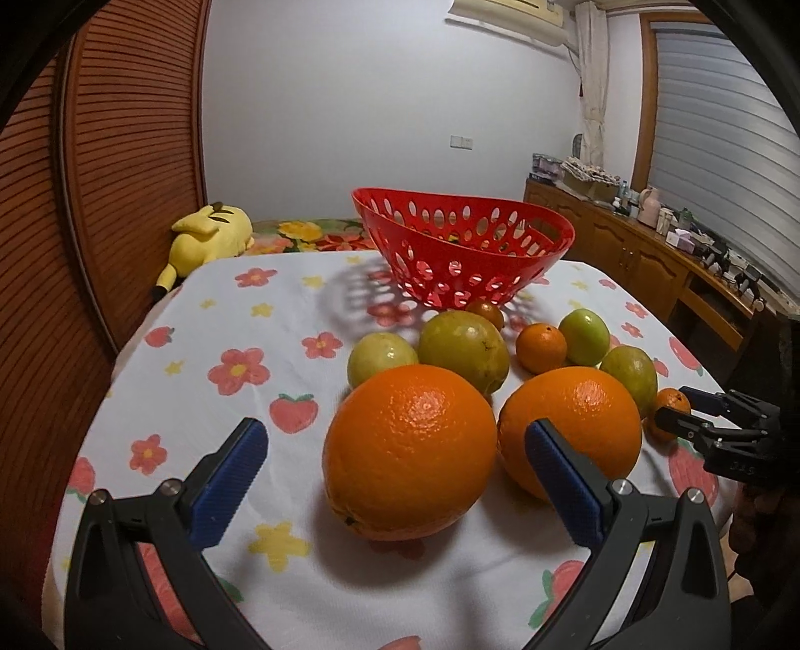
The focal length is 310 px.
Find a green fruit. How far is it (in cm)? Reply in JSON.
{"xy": [459, 341], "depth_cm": 19.2}
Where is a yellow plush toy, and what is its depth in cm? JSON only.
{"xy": [218, 231], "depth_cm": 83.7}
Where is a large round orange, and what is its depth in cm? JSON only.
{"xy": [409, 448], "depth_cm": 10.5}
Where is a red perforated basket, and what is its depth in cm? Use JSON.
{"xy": [509, 242], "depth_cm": 37.9}
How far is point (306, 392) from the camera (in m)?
0.215
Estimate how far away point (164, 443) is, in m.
0.157
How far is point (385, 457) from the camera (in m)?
0.103
